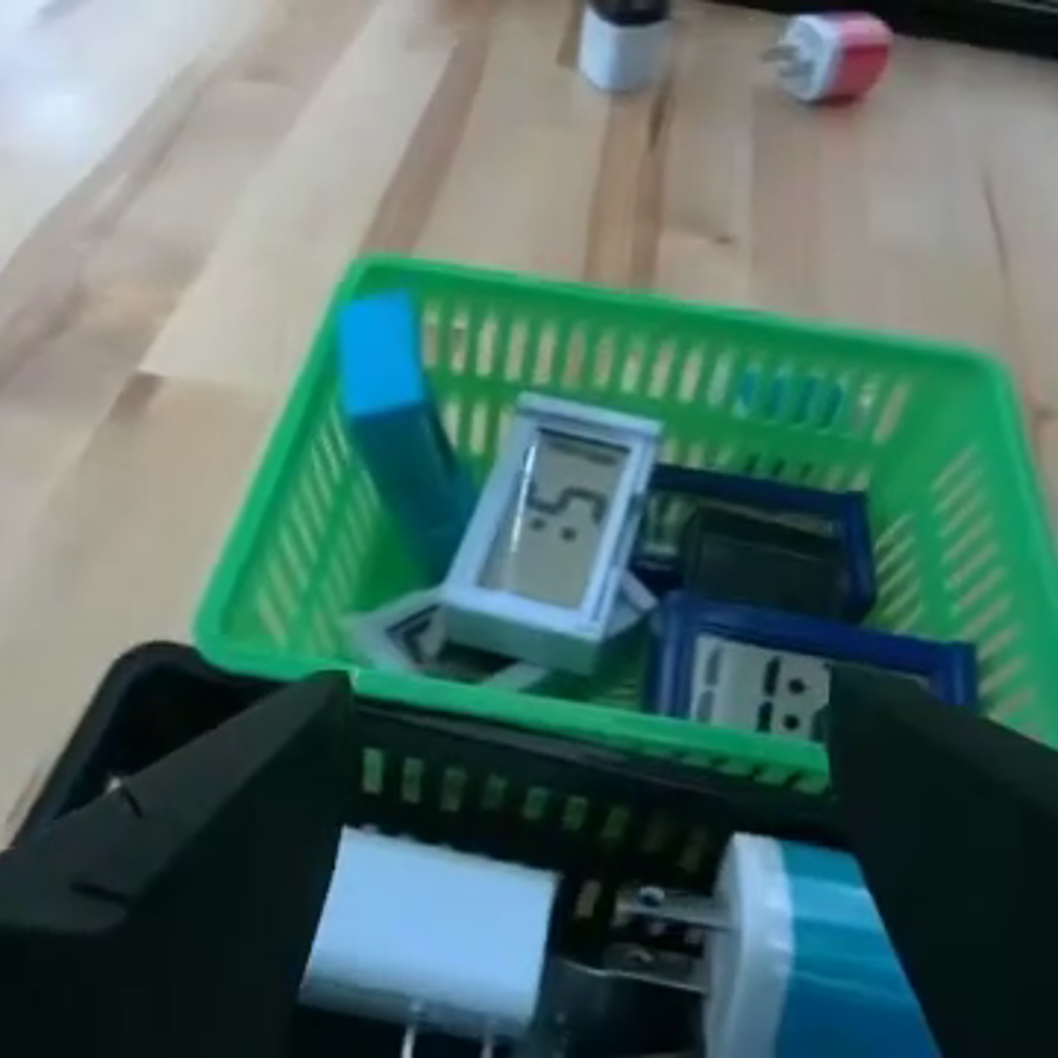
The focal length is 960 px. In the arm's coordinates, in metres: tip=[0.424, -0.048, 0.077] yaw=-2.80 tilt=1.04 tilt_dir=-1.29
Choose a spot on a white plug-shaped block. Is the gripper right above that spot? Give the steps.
White plug-shaped block: pixel (427, 927)
Going straight down, the gripper lands at: (538, 875)
Offset right in the picture: about -0.018 m
Offset up in the picture: about -0.009 m
Picture right, in the arm's axes = (cos(yaw), sin(yaw)) = (cos(-2.80), sin(-2.80)) = (-0.942, -0.335)
Picture up, in the arm's axes = (-sin(yaw), cos(yaw)) = (0.335, -0.942)
Move = offset right * picture right + offset up * picture up = -0.018 * (-0.942, -0.335) + (-0.009) * (0.335, -0.942) = (0.014, 0.015) m
New position = tip + move = (0.424, -0.048) + (0.014, 0.015) = (0.438, -0.033) m
Length of the move = sqrt(0.014^2 + 0.015^2) = 0.021 m
Lined up (within 0.02 m)? 0.021 >= 0.02, so no
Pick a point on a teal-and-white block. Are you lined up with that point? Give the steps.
Teal-and-white block: pixel (809, 941)
Going straight down, the gripper lands at: (538, 875)
Offset right in the picture: about 0.033 m
Offset up in the picture: about -0.016 m
Picture right, in the arm's axes = (cos(yaw), sin(yaw)) = (cos(-2.80), sin(-2.80)) = (-0.942, -0.335)
Picture up, in the arm's axes = (-sin(yaw), cos(yaw)) = (0.335, -0.942)
Move = offset right * picture right + offset up * picture up = 0.033 * (-0.942, -0.335) + (-0.016) * (0.335, -0.942) = (-0.036, 0.004) m
New position = tip + move = (0.424, -0.048) + (-0.036, 0.004) = (0.388, -0.044) m
Length of the move = sqrt((-0.036)^2 + 0.004^2) = 0.036 m
Lined up (within 0.02 m)? 0.036 >= 0.02, so no
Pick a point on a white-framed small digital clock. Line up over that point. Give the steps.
White-framed small digital clock: pixel (553, 536)
Going straight down, the gripper lands at: (538, 875)
Offset right in the picture: about 0.005 m
Offset up in the picture: about 0.076 m
Picture right, in the arm's axes = (cos(yaw), sin(yaw)) = (cos(-2.80), sin(-2.80)) = (-0.942, -0.335)
Picture up, in the arm's axes = (-sin(yaw), cos(yaw)) = (0.335, -0.942)
Move = offset right * picture right + offset up * picture up = 0.005 * (-0.942, -0.335) + 0.076 * (0.335, -0.942) = (0.021, -0.073) m
New position = tip + move = (0.424, -0.048) + (0.021, -0.073) = (0.445, -0.121) m
Length of the move = sqrt(0.021^2 + (-0.073)^2) = 0.076 m
Lined up before moving (within 0.02 m)? 0.076 >= 0.02, so no
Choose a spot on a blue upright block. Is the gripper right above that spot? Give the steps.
Blue upright block: pixel (389, 383)
Going straight down, the gripper lands at: (538, 875)
Offset right in the picture: about -0.031 m
Offset up in the picture: about 0.085 m
Picture right, in the arm's axes = (cos(yaw), sin(yaw)) = (cos(-2.80), sin(-2.80)) = (-0.942, -0.335)
Picture up, in the arm's axes = (-sin(yaw), cos(yaw)) = (0.335, -0.942)
Move = offset right * picture right + offset up * picture up = -0.031 * (-0.942, -0.335) + 0.085 * (0.335, -0.942) = (0.058, -0.070) m
New position = tip + move = (0.424, -0.048) + (0.058, -0.070) = (0.482, -0.118) m
Length of the move = sqrt(0.058^2 + (-0.070)^2) = 0.091 m
Lined up (within 0.02 m)? 0.091 >= 0.02, so no
